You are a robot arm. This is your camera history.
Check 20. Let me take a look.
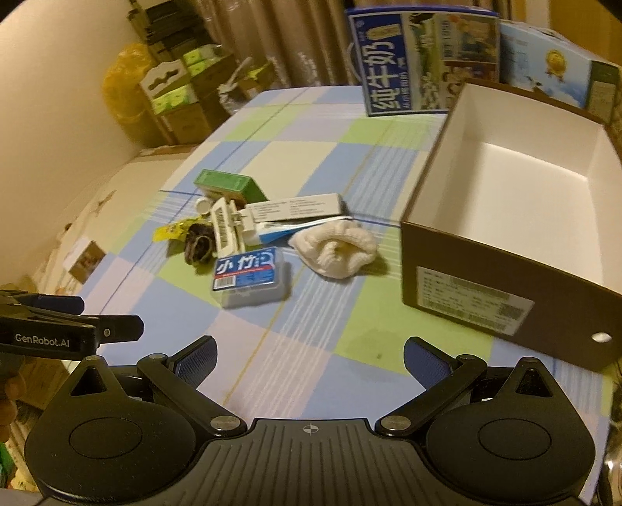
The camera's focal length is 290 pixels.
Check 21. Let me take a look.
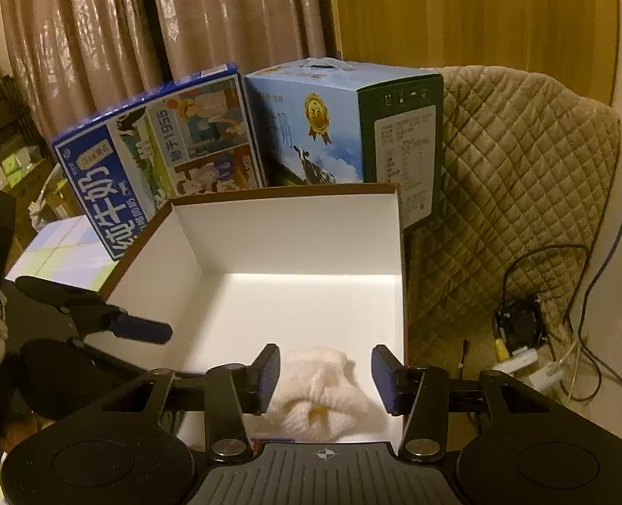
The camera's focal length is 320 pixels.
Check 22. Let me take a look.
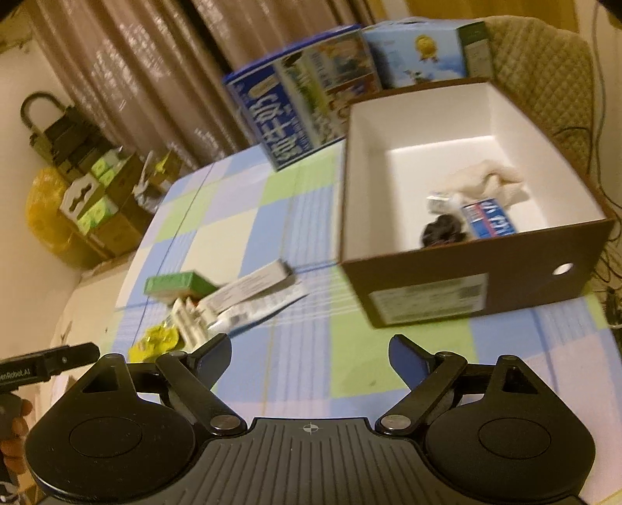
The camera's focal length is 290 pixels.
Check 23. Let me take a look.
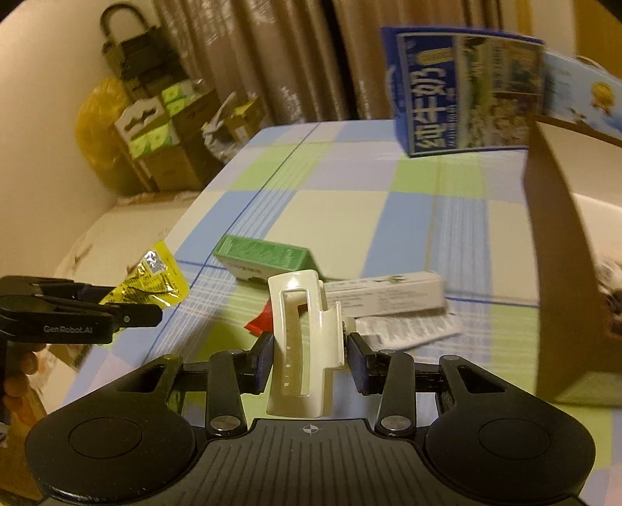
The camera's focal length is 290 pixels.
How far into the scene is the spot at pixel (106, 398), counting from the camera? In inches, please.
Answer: 2.2 inches
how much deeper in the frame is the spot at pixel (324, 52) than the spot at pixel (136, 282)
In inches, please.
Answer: 36.4 inches
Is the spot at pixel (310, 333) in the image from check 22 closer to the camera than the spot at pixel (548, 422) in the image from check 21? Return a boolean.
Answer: False
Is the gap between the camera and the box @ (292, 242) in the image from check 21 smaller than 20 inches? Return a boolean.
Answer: True
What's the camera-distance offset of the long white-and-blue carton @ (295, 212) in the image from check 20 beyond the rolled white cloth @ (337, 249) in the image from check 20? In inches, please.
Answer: 2.5 inches
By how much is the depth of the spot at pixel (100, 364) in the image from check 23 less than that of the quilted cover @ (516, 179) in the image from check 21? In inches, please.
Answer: 5.9 inches
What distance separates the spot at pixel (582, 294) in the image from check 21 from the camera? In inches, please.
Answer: 20.9 inches
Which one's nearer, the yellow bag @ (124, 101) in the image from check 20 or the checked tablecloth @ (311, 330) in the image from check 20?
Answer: The checked tablecloth
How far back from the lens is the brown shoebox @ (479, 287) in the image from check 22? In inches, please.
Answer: 8.8 inches
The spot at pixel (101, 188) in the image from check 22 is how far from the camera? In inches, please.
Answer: 50.1 inches
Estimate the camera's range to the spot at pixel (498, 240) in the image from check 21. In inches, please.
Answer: 20.6 inches
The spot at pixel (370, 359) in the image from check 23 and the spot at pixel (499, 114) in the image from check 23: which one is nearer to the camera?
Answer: The spot at pixel (370, 359) in the image from check 23
